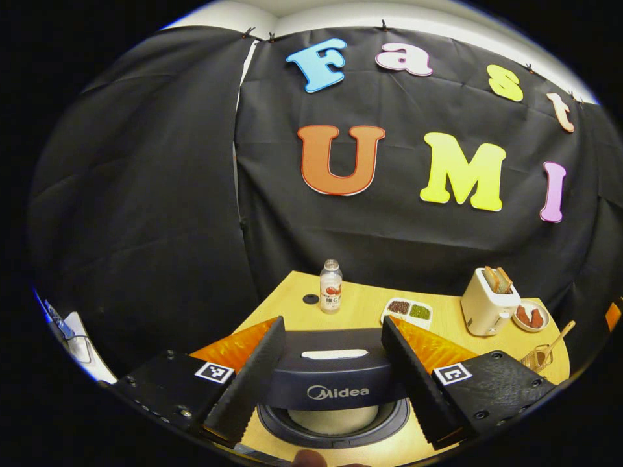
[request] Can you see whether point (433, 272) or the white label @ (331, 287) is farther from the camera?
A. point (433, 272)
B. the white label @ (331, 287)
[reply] A
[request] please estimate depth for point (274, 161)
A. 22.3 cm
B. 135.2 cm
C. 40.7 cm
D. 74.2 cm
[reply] D
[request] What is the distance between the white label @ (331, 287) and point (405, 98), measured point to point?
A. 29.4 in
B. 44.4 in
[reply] A
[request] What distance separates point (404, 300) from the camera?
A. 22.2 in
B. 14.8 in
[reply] A
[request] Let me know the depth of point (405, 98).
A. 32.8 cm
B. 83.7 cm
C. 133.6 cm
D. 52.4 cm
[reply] D
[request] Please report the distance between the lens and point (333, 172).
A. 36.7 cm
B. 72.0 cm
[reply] B
